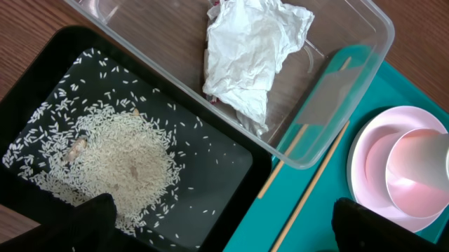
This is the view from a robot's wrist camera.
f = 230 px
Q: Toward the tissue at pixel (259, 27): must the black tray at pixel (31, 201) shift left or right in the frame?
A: Right
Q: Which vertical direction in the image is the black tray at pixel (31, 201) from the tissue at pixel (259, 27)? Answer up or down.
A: Down
